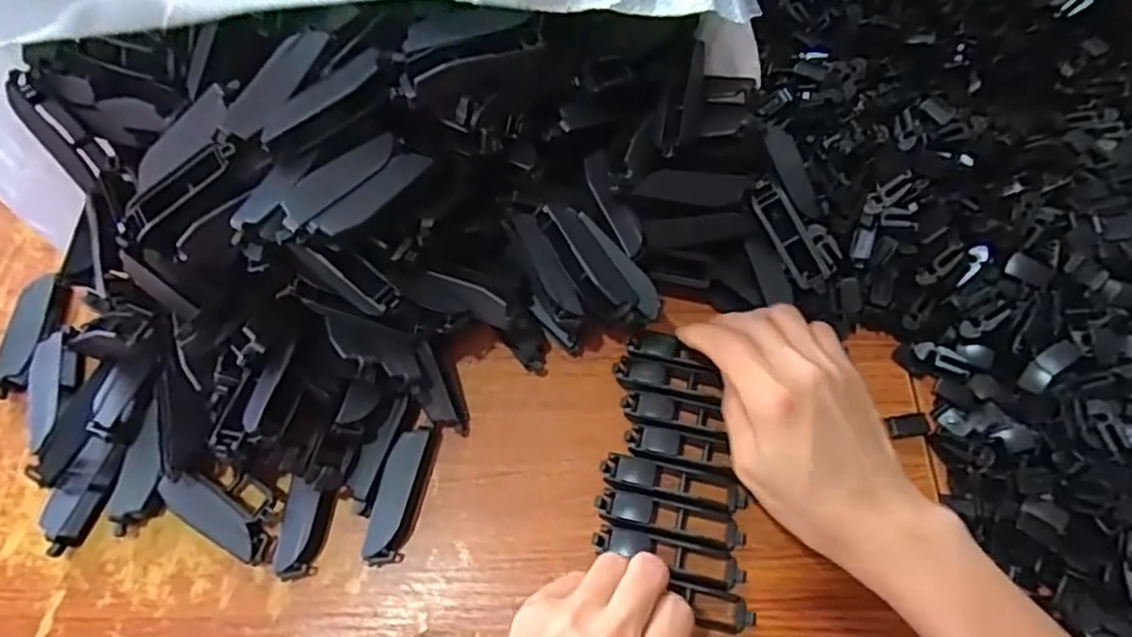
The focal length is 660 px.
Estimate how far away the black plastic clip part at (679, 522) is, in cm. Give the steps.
Edges: (596, 502), (745, 537)
Real size ≈ 7.9 cm
Size in the image = √((745 - 596)² + (537 - 502)²) = 153 px
Depth = focal length · real size / size in the image = 660 · 7.9 / 153 = 34.1 cm
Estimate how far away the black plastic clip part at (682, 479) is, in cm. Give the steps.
Edges: (600, 466), (747, 499)
Real size ≈ 8.0 cm
Size in the image = √((747 - 600)² + (499 - 466)²) = 151 px
Depth = focal length · real size / size in the image = 660 · 8.0 / 151 = 35.0 cm
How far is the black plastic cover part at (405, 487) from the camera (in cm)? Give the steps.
Edges: (421, 425), (379, 564)
Real size ≈ 7.6 cm
Size in the image = √((421 - 379)² + (564 - 425)²) = 145 px
Depth = focal length · real size / size in the image = 660 · 7.6 / 145 = 34.6 cm
